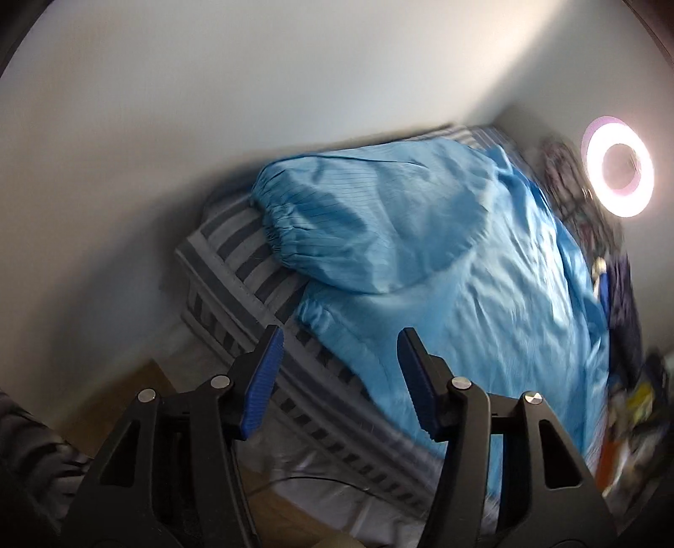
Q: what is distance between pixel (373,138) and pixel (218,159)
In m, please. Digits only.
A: 0.253
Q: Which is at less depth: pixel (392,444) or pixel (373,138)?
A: pixel (392,444)
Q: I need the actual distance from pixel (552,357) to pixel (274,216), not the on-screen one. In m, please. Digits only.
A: 0.413
